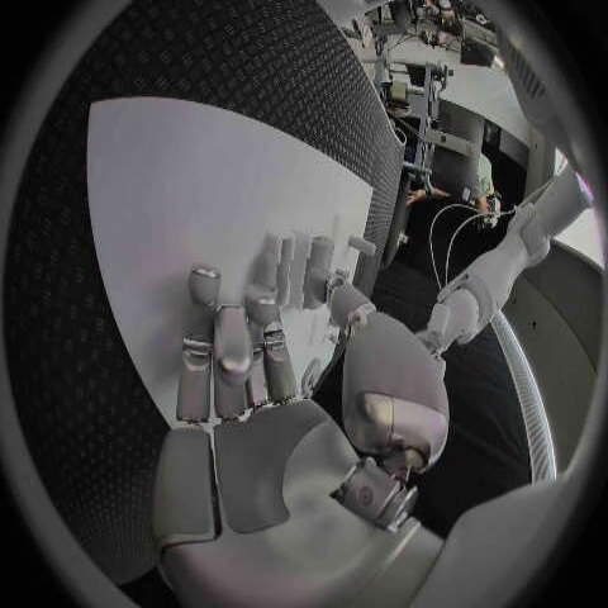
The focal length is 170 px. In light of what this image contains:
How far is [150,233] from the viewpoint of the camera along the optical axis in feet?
0.203

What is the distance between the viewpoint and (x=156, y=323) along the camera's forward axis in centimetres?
7.8

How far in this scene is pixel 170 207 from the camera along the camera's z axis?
6.6cm

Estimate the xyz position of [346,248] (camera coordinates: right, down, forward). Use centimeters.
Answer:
(7.7, -7.2, 26.8)

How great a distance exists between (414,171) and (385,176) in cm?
87.5

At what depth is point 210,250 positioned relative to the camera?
3.72 inches

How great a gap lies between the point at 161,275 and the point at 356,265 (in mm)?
364

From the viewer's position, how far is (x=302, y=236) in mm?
164

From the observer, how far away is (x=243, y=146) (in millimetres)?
85

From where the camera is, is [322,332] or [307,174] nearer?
[307,174]

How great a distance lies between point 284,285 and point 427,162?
127.3cm

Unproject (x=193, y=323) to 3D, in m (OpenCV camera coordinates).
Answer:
(-0.070, 0.011, 0.100)

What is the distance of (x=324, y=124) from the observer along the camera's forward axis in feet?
0.437

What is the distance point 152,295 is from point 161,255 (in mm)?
19

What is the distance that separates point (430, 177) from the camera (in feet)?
2.626

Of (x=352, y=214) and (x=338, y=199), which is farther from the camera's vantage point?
(x=352, y=214)

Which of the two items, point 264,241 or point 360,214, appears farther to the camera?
point 360,214

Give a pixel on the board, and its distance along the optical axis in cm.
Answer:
[191, 190], 7.2 cm
